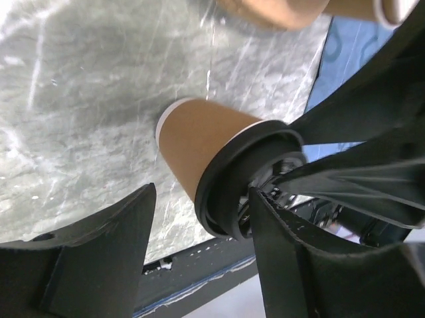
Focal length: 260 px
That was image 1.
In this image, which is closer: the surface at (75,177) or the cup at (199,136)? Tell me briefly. The cup at (199,136).
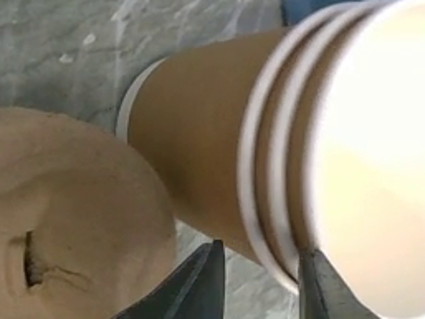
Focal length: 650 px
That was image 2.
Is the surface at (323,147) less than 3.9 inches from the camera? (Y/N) N.
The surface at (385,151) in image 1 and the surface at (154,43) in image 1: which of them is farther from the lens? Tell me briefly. The surface at (154,43) in image 1 lies farther out.
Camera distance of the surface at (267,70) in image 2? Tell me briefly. 6.4 inches or so.
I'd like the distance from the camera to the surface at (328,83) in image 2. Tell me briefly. 5.7 inches.
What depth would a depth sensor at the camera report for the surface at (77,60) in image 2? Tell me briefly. Depth: 9.4 inches.
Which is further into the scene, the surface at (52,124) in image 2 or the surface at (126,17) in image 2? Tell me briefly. The surface at (126,17) in image 2, I'd say.
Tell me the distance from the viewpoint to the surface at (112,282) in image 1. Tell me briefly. Depth: 3.5 inches.
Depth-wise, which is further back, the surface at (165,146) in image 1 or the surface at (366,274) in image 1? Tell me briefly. I'd go with the surface at (165,146) in image 1.
